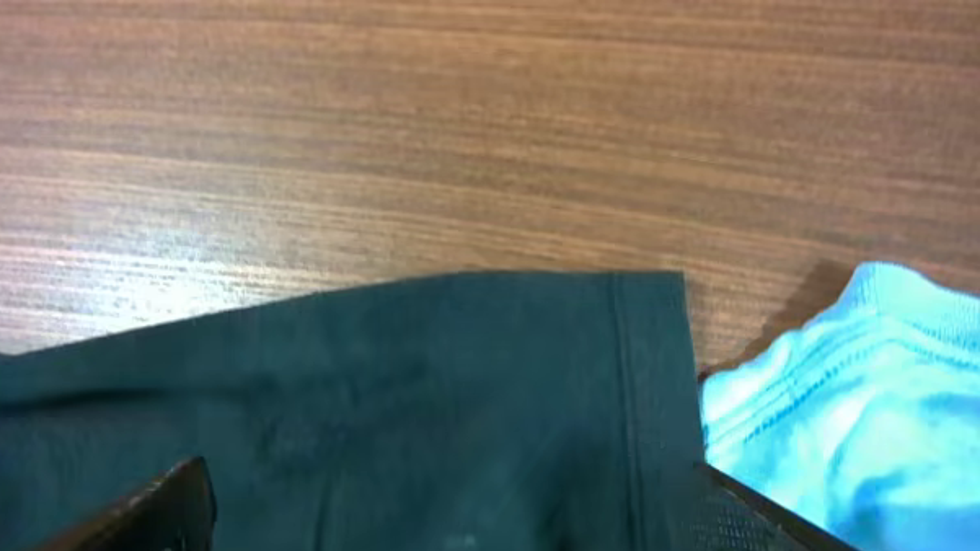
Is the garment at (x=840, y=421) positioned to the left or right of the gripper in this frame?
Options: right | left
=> right
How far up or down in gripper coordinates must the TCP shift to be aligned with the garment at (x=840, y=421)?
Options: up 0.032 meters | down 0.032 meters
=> down 0.032 meters
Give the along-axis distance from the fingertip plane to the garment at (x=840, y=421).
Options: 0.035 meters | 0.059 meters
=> 0.059 meters
